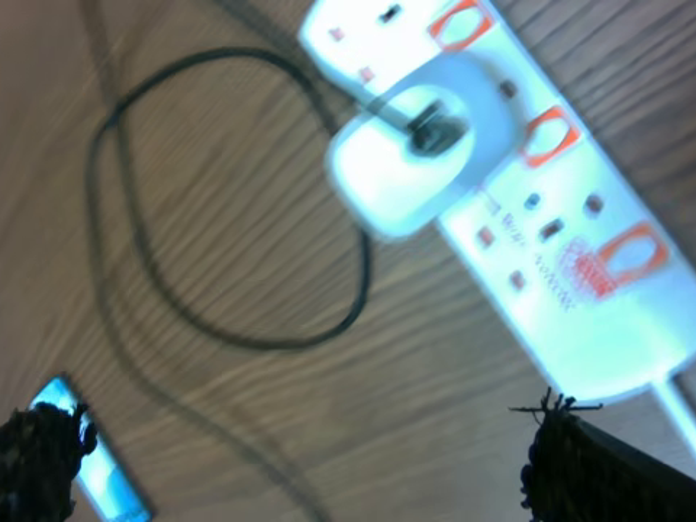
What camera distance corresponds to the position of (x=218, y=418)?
34.3 centimetres

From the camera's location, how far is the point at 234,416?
33.6 centimetres

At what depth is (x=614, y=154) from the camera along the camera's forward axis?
0.198m

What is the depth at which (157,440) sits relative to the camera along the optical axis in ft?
1.260

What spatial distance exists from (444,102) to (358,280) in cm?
12.3

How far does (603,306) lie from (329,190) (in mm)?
139

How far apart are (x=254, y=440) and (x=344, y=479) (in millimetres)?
71

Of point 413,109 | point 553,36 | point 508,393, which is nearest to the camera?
point 413,109

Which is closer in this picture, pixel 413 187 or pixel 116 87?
pixel 413 187

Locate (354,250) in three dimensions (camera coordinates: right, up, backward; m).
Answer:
(0.003, 0.006, -0.259)

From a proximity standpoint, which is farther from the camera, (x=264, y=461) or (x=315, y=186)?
(x=264, y=461)

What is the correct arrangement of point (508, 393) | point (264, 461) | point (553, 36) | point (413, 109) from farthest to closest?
point (264, 461) > point (508, 393) > point (553, 36) > point (413, 109)

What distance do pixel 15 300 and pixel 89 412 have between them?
0.421 ft

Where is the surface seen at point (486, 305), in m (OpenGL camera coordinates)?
(0.067, -0.022, -0.237)

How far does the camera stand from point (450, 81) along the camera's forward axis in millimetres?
160

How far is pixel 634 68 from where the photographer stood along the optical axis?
187mm

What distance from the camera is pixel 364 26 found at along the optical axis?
199 millimetres

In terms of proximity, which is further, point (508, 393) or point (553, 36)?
point (508, 393)

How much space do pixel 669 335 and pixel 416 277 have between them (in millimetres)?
107

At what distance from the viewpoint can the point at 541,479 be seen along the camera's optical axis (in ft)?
0.314

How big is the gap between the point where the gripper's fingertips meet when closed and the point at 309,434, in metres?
0.230

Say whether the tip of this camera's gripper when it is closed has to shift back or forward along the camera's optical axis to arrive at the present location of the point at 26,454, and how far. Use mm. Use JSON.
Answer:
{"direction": "back", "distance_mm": 21}

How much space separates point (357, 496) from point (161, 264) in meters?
0.205

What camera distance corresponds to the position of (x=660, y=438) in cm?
22.1

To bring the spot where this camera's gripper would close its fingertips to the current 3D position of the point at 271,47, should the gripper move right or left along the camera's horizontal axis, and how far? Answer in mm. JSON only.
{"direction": "left", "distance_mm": 33}

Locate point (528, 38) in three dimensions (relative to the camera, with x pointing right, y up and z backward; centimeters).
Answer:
(7.4, 9.2, -19.9)

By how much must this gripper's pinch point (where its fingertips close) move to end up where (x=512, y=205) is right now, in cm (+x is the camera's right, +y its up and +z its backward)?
(7.3, 5.7, -9.9)
